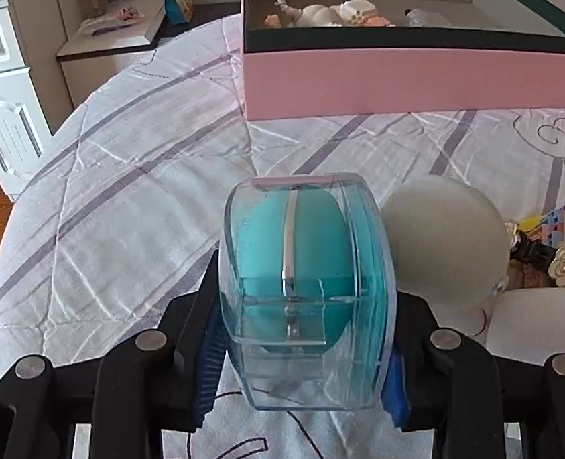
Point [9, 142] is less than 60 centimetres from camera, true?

No.

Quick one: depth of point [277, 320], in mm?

~87 millimetres.

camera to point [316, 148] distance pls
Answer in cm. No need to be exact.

~23 centimetres.

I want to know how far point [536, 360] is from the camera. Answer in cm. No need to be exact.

~11 centimetres.

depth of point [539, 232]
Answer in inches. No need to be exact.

~6 inches.

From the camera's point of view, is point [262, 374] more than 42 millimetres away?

Yes.

